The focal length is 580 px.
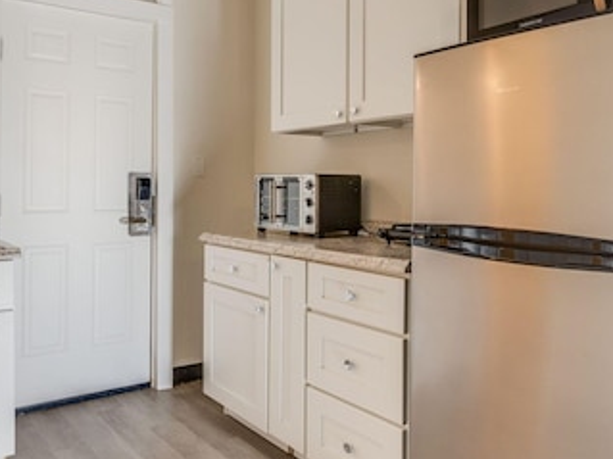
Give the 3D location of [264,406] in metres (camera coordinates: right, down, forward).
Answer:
(-0.19, 0.75, 2.53)

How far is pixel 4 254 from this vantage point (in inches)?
83.1

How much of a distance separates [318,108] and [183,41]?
1137 millimetres

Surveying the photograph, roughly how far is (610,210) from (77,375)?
2.60m

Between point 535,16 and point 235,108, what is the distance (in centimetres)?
213

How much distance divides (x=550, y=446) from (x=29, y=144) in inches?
98.6

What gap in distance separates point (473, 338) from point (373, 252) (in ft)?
1.95

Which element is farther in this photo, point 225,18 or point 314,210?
point 225,18

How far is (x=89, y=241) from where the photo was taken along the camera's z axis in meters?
2.98

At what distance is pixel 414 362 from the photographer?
5.78 feet

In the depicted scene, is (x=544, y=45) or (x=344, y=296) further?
(x=344, y=296)

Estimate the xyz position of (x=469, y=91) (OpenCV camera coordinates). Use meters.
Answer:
(0.42, -0.37, 1.56)

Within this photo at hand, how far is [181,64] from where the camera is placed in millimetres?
3231

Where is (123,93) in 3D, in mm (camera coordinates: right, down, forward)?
(-1014, -756, 3039)

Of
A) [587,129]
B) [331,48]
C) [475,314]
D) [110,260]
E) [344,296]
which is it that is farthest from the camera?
[110,260]

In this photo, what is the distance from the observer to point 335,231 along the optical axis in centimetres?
270

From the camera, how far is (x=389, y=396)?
76.9 inches

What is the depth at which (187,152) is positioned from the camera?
10.8 feet

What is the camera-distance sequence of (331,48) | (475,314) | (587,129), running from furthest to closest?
(331,48), (475,314), (587,129)

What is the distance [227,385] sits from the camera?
9.07 feet

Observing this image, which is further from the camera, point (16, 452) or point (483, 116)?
point (16, 452)

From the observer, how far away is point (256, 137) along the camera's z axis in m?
3.58

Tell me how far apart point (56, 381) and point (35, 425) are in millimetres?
266
